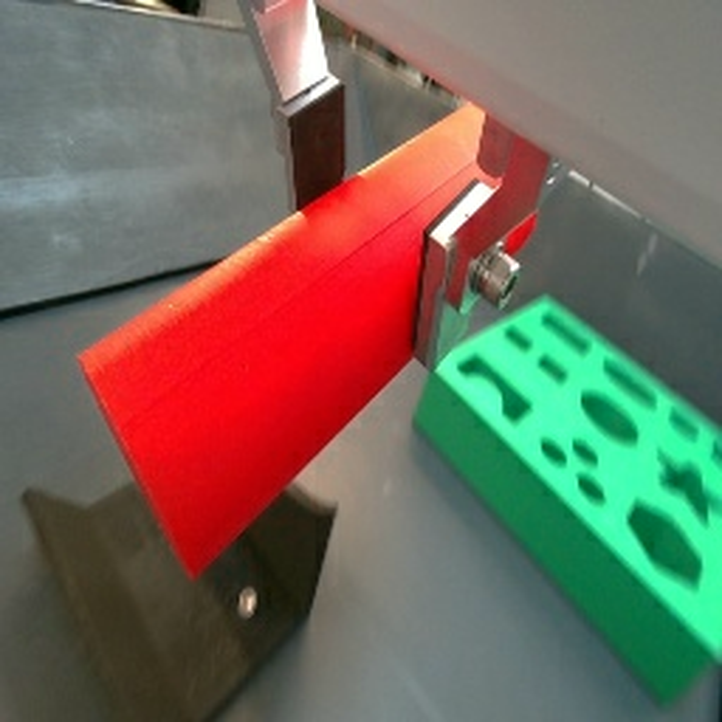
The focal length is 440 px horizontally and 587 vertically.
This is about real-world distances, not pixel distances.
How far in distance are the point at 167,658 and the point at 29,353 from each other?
21.9 cm

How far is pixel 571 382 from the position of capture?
16.13 inches

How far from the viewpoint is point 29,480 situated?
0.268 meters

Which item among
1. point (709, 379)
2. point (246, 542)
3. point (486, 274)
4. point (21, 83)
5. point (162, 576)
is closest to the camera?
point (486, 274)

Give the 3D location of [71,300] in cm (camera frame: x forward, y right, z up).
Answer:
(38.0, -24.4, 3.9)

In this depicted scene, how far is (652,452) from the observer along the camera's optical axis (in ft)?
1.218

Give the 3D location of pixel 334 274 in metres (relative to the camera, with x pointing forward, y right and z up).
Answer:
(0.111, -0.005, 0.016)

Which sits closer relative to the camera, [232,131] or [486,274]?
[486,274]

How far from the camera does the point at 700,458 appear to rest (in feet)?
1.268

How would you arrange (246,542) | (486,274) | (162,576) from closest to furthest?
(486,274), (162,576), (246,542)

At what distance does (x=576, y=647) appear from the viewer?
0.295m

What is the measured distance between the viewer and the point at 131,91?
43.4cm

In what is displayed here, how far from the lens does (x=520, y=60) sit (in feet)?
0.203

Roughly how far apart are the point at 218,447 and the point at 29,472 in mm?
250

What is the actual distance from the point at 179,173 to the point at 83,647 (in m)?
0.349

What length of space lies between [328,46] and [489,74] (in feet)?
2.137

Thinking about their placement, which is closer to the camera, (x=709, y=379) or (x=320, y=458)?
(x=320, y=458)

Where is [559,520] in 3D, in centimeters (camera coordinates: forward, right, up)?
(31.1, 14.7, -8.5)

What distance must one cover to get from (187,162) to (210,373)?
16.77 inches

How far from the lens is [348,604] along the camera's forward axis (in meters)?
0.273

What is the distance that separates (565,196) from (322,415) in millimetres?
513

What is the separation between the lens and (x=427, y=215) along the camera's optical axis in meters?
0.127

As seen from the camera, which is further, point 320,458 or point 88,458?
point 320,458
